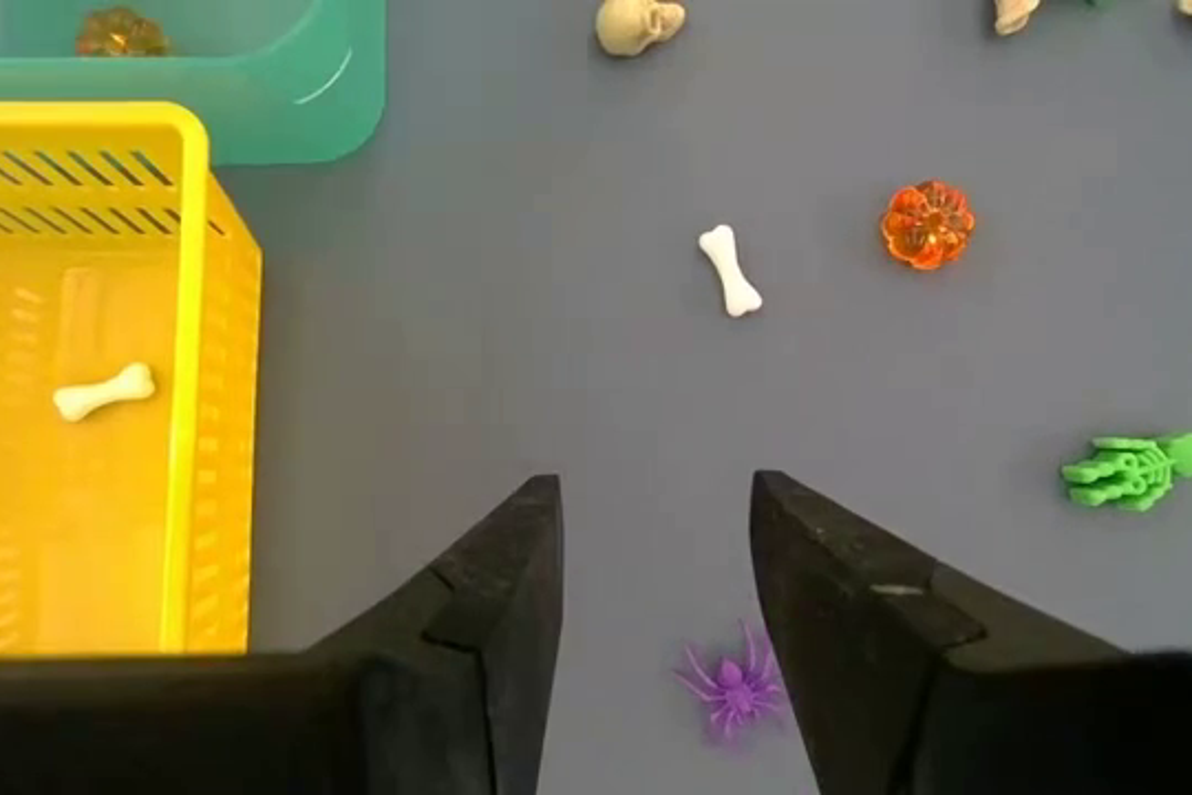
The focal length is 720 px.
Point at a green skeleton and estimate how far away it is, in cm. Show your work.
Location: (1135, 469)
Opposite edges: (1138, 437), (1141, 510)
Apparent span = sqrt((1141 - 1138)**2 + (510 - 437)**2) = 73 px
Actual span ~ 1.9 cm
Depth = focal length * actual span / apparent span = 720 * 1.9 / 73 = 18.7 cm
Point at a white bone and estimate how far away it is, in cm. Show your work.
Location: (102, 396)
Opposite edges: (55, 408), (153, 376)
Apparent span = sqrt((153 - 55)**2 + (408 - 376)**2) = 103 px
Actual span ~ 2.7 cm
Depth = focal length * actual span / apparent span = 720 * 2.7 / 103 = 18.9 cm
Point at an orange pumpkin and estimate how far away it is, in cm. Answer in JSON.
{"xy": [120, 34], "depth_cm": 19.2}
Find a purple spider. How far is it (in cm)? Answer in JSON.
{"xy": [733, 683], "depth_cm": 19.0}
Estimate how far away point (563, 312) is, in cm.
20.0
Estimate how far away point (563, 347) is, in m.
0.199
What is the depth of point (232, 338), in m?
0.175
